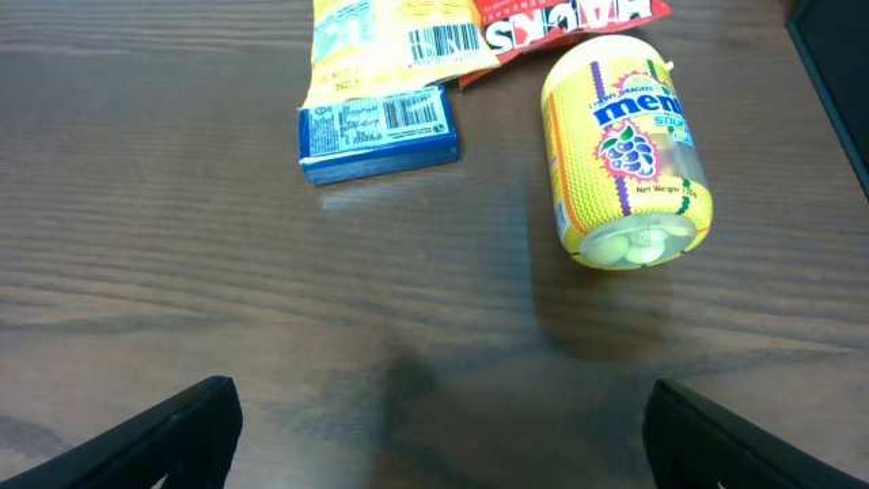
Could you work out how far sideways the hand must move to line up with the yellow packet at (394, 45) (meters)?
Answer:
left 0.023
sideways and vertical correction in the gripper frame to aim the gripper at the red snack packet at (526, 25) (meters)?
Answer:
right 0.049, then up 0.075
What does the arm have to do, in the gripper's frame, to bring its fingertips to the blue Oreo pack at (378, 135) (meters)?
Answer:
left 0.029, then up 0.026, then forward 0.145
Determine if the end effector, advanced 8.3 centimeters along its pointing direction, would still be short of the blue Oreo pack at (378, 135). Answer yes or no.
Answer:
yes
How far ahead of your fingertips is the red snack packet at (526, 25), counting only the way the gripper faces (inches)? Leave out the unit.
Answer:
7.9
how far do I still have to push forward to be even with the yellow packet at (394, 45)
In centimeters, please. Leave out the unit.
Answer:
18.7
